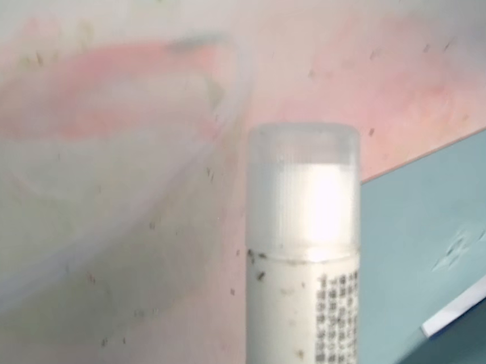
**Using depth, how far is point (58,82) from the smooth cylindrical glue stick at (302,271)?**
Approx. 281 millimetres.

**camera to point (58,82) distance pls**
Approx. 300 millimetres.

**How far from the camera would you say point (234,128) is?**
Approx. 275 millimetres.

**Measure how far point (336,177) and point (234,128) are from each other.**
Approx. 206 millimetres.

